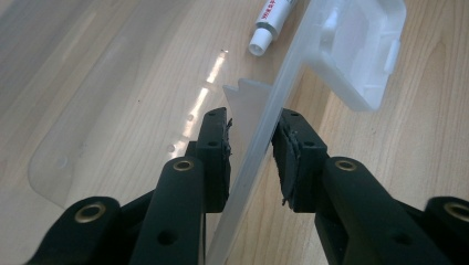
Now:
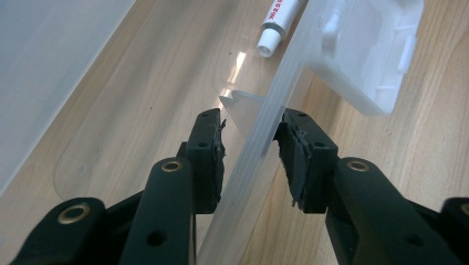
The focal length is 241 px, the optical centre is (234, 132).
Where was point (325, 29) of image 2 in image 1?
[325, 25]
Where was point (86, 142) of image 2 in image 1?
[71, 137]
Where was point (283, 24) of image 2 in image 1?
[275, 25]
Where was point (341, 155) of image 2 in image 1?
[330, 153]
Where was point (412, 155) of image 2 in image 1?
[394, 152]
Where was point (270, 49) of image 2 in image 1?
[262, 48]
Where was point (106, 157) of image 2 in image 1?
[92, 152]
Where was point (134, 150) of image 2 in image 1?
[122, 146]
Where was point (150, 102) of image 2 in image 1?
[140, 97]
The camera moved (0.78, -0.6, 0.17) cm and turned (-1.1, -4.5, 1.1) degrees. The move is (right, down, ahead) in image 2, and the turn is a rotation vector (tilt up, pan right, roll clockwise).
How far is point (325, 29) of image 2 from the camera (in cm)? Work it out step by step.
Same point in image 1: (325, 25)
Lens distortion: small
Corrected for the turn = (325, 25) rotated by (1.1, 4.5, -1.1) degrees = (346, 14)
Disparity in x = 346 − 325 = 21 px
Pixels from centre = 346 − 234 = 112 px
Depth = (focal length × move right − pixels from centre × move ahead) ÷ disparity = (241 × 0.78 − 112 × 0.17) ÷ 21 = (187.98 − 19.04) ÷ 21 = 168.94 ÷ 21 = 8.0 cm
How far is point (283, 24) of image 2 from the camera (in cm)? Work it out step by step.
Same point in image 1: (275, 25)
Lens distortion: small
Corrected for the turn = (275, 25) rotated by (1.1, 4.5, -1.1) degrees = (293, 17)
Disparity in x = 293 − 283 = 10 px
Pixels from centre = 293 − 234 = 59 px
Depth = (focal length × move right − pixels from centre × move ahead) ÷ disparity = (241 × 0.78 − 59 × 0.17) ÷ 10 = (187.98 − 10.03) ÷ 10 = 177.95 ÷ 10 = 17.8 cm
